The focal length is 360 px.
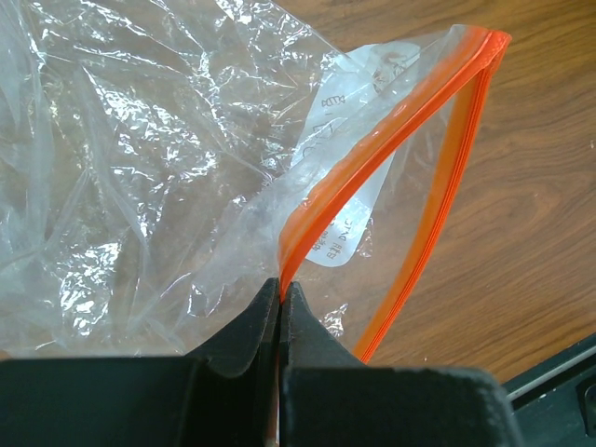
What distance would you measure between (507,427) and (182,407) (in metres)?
0.030

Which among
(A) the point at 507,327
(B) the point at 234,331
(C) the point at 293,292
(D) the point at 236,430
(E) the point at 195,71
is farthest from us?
(A) the point at 507,327

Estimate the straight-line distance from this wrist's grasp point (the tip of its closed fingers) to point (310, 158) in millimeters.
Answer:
130

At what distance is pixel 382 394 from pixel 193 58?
0.807ft

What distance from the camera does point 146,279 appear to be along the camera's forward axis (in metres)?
0.249

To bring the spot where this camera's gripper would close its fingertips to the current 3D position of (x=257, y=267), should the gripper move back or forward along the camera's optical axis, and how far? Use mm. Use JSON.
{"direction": "forward", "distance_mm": 116}

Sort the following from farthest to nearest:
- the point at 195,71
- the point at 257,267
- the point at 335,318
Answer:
1. the point at 335,318
2. the point at 257,267
3. the point at 195,71

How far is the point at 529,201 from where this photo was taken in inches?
13.25

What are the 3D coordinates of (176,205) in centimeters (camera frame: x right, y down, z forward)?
(-8.6, -1.4, 24.4)

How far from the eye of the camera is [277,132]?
0.251m

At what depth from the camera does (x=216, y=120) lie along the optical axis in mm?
241

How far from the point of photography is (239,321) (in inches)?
3.92

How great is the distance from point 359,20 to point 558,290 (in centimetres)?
32.6

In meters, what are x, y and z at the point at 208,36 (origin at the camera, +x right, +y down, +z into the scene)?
(-0.062, -0.122, 0.231)

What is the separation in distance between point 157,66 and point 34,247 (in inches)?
5.37

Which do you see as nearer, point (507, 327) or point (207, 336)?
point (207, 336)

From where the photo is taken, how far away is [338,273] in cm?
28.9

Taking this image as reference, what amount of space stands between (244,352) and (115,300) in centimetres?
20.5

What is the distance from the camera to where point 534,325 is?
367 millimetres

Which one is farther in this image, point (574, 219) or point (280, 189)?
point (574, 219)

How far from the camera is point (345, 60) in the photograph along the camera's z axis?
259 mm

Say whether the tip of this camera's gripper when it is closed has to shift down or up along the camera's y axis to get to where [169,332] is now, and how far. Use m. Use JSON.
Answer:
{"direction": "down", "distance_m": 0.052}

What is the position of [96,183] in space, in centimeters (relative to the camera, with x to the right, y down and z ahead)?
(-13.1, -2.7, 22.6)

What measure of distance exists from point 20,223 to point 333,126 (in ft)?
0.685

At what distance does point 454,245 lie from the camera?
0.319 metres

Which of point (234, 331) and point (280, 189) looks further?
point (280, 189)

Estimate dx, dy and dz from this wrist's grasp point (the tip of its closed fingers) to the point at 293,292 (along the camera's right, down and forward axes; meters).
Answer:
(0.005, -0.001, -0.021)
